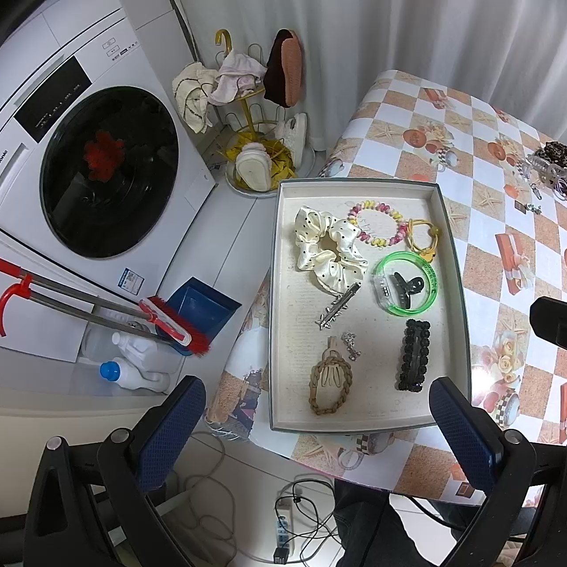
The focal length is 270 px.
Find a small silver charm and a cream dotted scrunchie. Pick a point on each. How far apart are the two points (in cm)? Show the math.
Small silver charm: pixel (349, 338), depth ~ 29.5 cm
Cream dotted scrunchie: pixel (334, 275), depth ~ 29.5 cm
Offset in the image plane ~ 7.1 cm
Depth offset = 29.5 - 29.5 = 0.0 cm
Straight-line distance = sqrt(offset in the image plane**2 + depth offset**2) = sqrt(7.1**2 + 0.0**2) = 7.1 cm
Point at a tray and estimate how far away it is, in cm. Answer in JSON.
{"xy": [374, 407], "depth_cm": 27.7}
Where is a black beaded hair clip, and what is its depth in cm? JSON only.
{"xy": [415, 358], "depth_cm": 28.2}
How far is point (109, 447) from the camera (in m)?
0.055
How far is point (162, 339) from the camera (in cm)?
74.3
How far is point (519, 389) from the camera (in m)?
0.269
